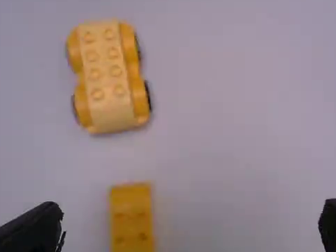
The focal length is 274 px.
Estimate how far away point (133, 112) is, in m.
0.215
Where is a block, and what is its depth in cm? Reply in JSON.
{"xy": [132, 226], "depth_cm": 20.8}
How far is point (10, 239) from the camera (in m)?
0.069
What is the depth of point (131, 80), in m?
0.217
